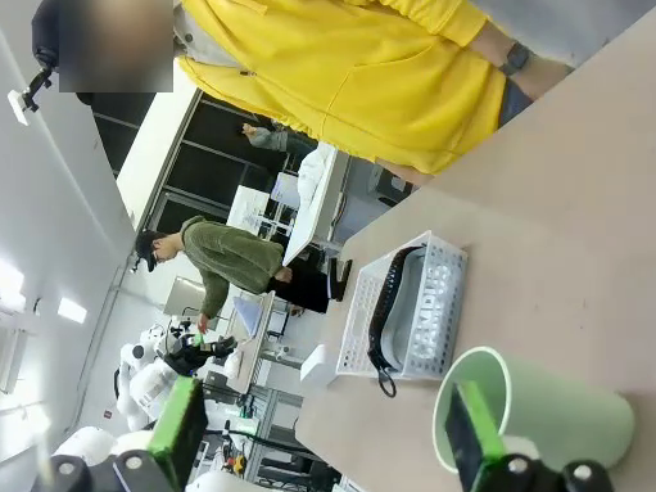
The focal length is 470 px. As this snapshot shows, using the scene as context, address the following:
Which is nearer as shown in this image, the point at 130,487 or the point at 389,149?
the point at 130,487

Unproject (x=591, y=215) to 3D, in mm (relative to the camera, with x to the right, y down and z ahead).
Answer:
(293, -34, 463)

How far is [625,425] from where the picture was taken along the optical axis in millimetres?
295

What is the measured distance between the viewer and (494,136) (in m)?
0.75

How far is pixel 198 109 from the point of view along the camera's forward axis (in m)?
4.97

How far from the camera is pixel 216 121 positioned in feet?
16.42

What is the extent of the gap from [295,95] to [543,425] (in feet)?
2.23

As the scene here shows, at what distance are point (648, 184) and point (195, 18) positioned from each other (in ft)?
2.37

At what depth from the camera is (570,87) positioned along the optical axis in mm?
541

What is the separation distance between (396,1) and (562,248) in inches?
17.43

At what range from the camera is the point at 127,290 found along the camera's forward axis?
5.66 meters

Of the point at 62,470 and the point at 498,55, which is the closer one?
the point at 62,470

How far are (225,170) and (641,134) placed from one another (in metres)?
5.11

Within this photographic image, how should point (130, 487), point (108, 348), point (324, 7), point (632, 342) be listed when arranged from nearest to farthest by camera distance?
1. point (130, 487)
2. point (632, 342)
3. point (324, 7)
4. point (108, 348)

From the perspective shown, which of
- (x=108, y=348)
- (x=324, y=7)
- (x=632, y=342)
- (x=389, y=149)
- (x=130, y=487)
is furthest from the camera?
(x=108, y=348)

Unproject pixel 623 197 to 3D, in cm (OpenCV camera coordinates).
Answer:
(30.2, -5.0, 40.9)

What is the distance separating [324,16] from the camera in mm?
698

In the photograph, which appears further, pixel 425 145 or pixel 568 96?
pixel 425 145

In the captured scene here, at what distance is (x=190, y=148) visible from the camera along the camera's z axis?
5127 mm

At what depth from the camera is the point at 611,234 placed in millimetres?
420

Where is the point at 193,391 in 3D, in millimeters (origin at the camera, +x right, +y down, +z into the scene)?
(-38, 42, 127)

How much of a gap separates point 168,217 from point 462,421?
5649mm

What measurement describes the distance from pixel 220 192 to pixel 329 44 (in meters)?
4.76
